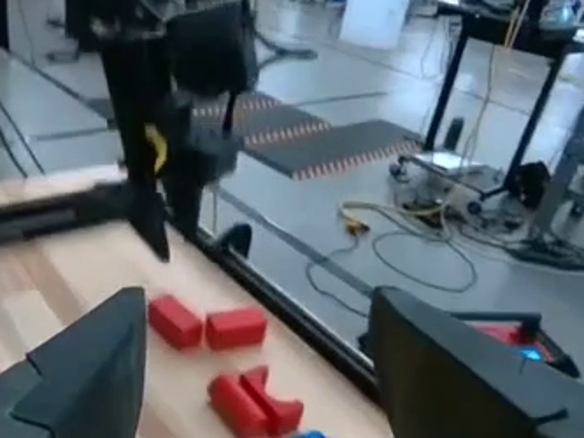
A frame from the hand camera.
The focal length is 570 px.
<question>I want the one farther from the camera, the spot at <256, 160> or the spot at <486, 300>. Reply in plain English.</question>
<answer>It would be the spot at <256, 160>.</answer>
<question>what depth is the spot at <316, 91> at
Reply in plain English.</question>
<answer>Around 4.84 m.</answer>
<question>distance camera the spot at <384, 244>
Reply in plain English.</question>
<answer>About 2.83 m.</answer>
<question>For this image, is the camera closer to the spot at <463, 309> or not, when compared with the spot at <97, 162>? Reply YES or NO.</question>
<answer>YES.</answer>
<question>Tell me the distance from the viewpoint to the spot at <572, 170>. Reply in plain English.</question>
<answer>Its depth is about 3.09 m.</answer>
